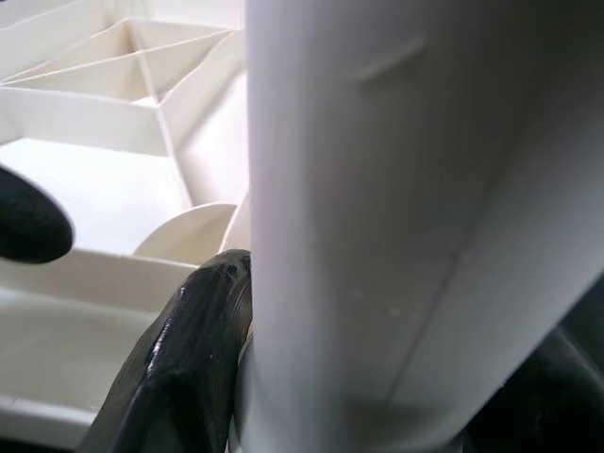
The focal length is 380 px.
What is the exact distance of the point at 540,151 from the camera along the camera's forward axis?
4.5cm

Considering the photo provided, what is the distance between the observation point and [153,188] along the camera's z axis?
25.5 cm

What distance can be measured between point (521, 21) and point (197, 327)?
59 millimetres

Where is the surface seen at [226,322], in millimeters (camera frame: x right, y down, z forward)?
(-13, 17, 65)

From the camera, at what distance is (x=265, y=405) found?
6.3 cm

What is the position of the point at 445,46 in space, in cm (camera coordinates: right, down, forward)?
(1.6, -1.9, 4.2)

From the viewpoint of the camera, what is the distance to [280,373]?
0.194 ft

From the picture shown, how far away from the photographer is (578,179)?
0.155ft

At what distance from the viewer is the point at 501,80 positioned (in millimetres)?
42

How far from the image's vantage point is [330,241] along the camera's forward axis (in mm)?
56

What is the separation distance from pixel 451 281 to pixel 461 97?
2.5 centimetres

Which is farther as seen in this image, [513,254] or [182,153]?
[182,153]

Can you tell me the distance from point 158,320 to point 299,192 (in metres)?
0.034

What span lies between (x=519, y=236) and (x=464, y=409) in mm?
28

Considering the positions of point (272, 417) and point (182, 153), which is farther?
point (182, 153)

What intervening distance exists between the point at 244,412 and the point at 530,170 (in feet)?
0.191

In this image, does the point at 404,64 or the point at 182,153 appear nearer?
the point at 404,64

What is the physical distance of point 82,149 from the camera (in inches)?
11.22

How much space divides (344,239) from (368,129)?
0.016m

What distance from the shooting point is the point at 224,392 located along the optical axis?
6.2 centimetres

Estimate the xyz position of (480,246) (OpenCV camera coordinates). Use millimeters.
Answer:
(24, 4, 51)
